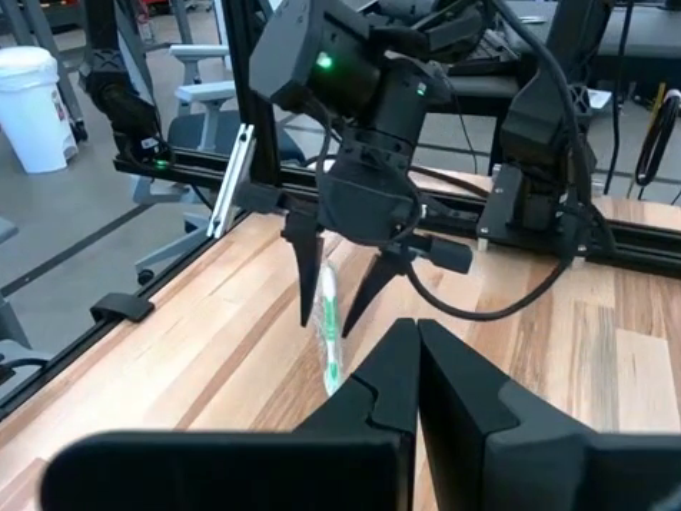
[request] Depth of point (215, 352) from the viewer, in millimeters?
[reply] About 426 millimeters from the camera.
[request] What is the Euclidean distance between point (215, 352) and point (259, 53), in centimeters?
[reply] 26 centimeters or so.
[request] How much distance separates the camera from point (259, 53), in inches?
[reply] It's 12 inches away.
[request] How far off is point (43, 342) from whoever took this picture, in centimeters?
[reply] Estimated at 164 centimeters.
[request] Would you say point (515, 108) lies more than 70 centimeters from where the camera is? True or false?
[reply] False
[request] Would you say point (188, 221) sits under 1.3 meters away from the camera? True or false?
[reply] False
